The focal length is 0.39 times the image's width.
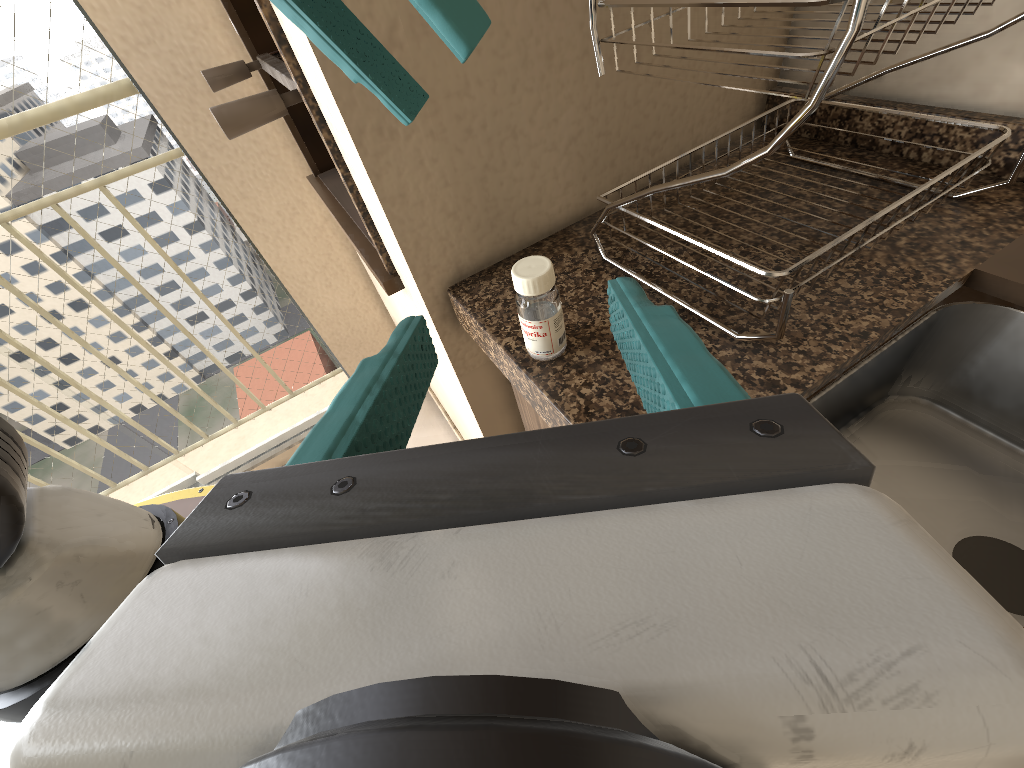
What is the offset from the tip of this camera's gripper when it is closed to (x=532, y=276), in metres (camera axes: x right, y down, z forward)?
(0.015, -0.068, 0.185)

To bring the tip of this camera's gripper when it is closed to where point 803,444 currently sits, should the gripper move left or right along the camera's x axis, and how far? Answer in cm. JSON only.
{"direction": "right", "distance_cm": 4.0}

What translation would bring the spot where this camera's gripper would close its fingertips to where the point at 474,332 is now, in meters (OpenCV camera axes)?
(-0.052, -0.041, 0.367)

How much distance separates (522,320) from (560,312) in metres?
0.038

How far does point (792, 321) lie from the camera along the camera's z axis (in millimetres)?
411

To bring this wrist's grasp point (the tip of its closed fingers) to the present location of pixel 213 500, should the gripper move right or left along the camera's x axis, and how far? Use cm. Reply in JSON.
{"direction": "left", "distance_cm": 5.9}

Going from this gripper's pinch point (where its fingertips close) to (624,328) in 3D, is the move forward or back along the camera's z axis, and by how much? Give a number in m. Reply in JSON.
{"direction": "back", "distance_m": 0.036}

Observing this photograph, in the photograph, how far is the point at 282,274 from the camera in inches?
49.81

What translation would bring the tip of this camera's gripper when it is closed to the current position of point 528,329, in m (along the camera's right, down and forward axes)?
(0.014, -0.027, 0.228)

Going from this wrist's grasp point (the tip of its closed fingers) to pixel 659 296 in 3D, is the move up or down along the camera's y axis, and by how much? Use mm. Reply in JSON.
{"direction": "up", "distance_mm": 72}

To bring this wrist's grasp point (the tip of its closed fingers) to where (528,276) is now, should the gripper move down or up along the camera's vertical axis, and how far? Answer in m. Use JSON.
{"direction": "up", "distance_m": 0.068}

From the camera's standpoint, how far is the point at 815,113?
61.7 cm

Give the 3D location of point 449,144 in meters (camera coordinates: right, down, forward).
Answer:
(-0.069, -0.265, 0.465)

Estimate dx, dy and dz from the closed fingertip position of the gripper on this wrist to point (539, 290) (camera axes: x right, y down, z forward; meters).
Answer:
(0.022, -0.057, 0.192)

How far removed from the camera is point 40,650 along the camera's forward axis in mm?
295

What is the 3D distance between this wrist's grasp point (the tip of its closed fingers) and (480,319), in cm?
33.4

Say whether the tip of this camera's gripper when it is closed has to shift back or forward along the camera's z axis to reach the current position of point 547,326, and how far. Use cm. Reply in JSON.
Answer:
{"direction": "forward", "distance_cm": 22.1}

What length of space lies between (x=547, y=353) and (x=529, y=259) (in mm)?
96

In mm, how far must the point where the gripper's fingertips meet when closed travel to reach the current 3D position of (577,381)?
241
